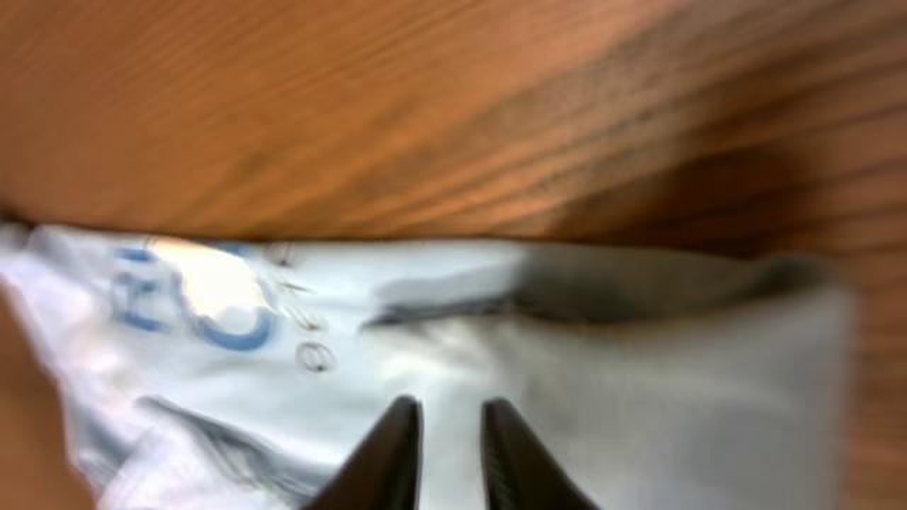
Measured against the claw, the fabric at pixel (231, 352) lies left.
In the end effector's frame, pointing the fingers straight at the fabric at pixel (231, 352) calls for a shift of 4.0 inches to the left and 2.3 inches down.
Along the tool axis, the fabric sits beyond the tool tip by 4.0 inches.
